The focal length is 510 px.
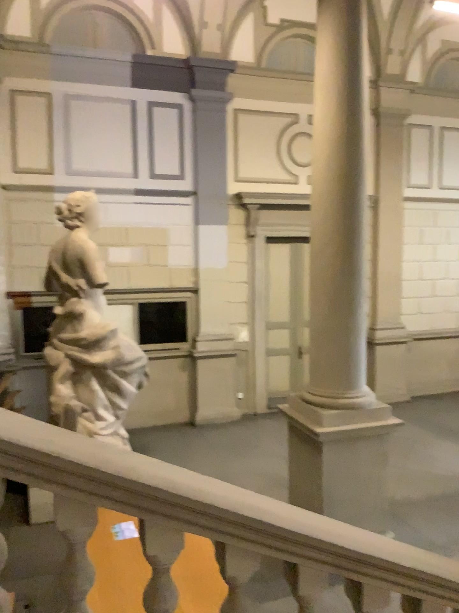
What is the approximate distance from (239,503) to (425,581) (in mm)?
814

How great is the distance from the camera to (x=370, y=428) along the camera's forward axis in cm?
468

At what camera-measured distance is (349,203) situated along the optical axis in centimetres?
466

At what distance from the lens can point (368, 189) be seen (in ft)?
15.5

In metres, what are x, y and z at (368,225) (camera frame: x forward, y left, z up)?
(4.76, -1.28, 0.74)

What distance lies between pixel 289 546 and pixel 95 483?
72cm

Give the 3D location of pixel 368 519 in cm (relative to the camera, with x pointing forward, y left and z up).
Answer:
(449, -121, -188)

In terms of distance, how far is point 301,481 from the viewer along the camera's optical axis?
4.92 m

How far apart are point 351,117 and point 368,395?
2573 millimetres

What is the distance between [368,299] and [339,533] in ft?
10.6

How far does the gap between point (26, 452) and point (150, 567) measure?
672 millimetres

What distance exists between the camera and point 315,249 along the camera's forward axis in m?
4.68

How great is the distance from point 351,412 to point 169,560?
321 cm

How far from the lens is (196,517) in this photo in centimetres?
165

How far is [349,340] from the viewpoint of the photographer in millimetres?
4750

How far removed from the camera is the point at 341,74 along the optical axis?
180 inches

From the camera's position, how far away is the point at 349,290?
4.71 meters

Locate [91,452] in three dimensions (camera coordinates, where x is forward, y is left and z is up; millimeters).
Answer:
(1567, 428, -452)
